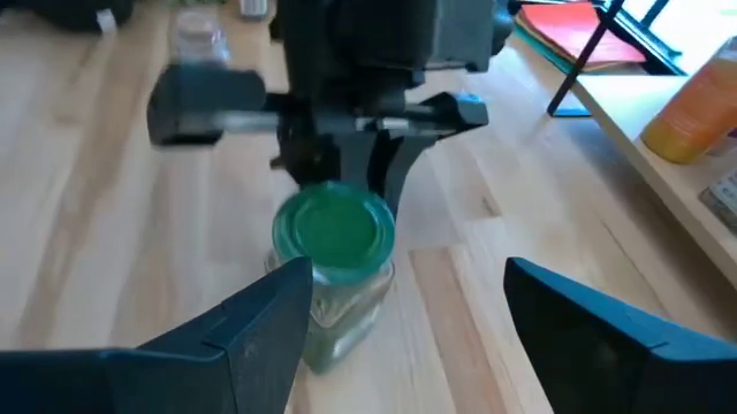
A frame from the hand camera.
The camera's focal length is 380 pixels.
The fingertips would draw level with the green-lidded jar near (334, 220) after a forward move of 0.057 m.
To be level with the orange jar near (694, 121), the gripper must still advance 0.186 m.
The horizontal and vertical correction to target the orange jar near (694, 121) is 0.227 m to the right and 0.020 m up.
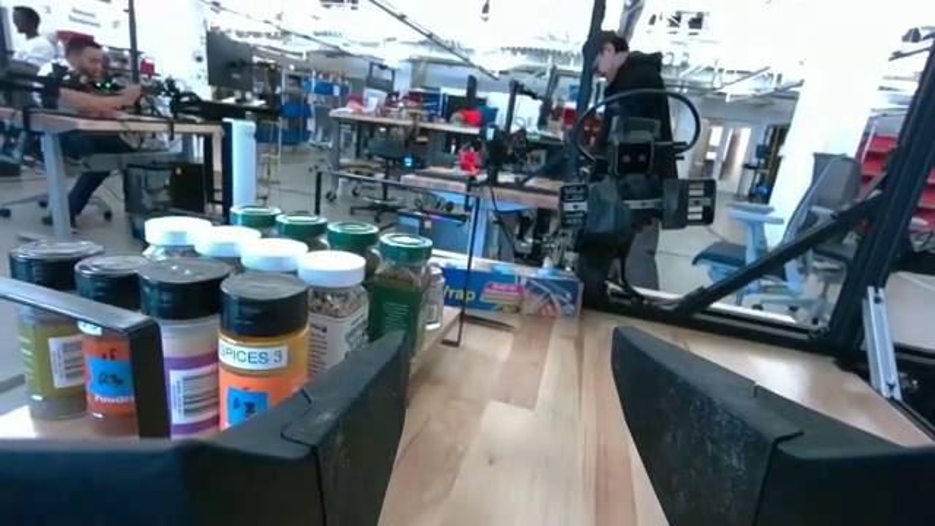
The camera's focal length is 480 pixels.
The fingertips would draw level with the black lid near (265, 297) after a forward move of 0.120 m.
To be level with the white-lidded jar near (271, 254), the gripper must still advance 0.203 m.
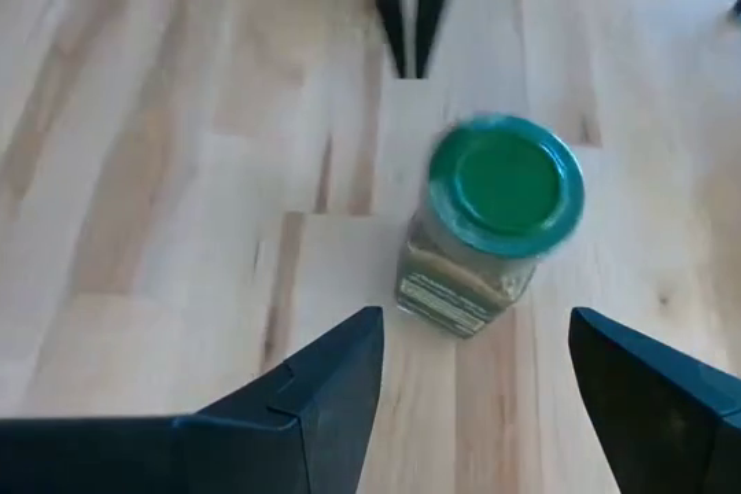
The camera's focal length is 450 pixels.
The fingertips would draw level with the green-lidded jar after a forward move of 0.015 m.
